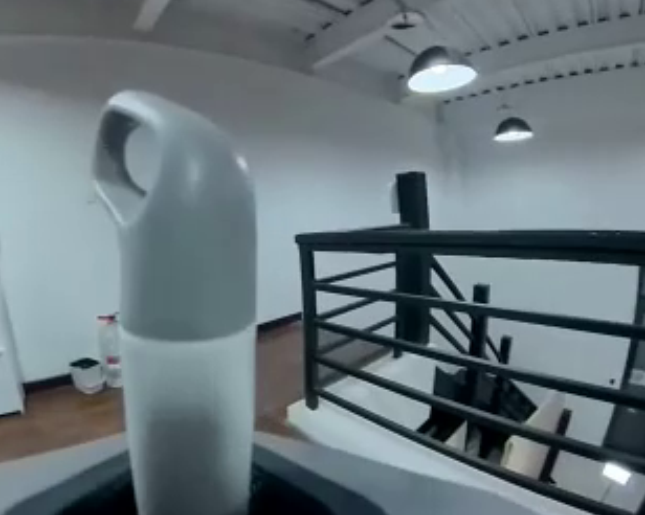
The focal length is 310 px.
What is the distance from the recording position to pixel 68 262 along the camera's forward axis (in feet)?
5.52

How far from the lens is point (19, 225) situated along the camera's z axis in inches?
55.89

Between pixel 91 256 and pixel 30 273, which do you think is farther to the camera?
pixel 91 256

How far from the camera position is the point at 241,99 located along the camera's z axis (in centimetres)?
266.9

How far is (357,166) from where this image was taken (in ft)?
12.77

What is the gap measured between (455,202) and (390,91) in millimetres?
2426

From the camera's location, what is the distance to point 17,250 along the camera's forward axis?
4.640ft

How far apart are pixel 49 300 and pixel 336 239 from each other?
6.275 ft

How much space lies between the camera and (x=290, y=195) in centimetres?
312.2

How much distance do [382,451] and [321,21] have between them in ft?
11.66

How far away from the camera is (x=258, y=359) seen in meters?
2.41

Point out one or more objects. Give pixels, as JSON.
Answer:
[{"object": "broom handle", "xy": [183, 310]}]

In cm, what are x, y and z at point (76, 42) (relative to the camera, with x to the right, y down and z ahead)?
(-163.1, -164.6, 157.8)

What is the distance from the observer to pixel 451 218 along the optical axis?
6.03m

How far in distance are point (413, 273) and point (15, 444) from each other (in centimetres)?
268.3

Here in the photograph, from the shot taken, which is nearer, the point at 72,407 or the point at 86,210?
the point at 72,407

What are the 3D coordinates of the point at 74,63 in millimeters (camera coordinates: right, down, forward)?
(-1641, -1467, 1594)

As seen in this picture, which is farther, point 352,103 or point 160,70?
point 352,103
